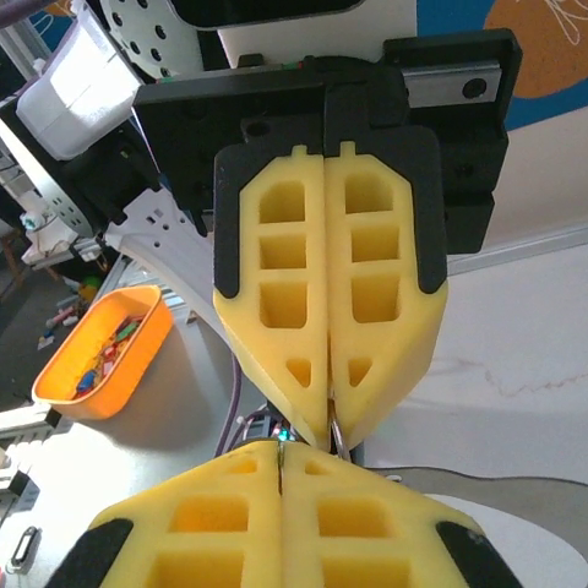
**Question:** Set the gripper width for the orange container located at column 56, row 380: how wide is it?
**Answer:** 0.245 m

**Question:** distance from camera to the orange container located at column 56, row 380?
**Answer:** That's 0.790 m.

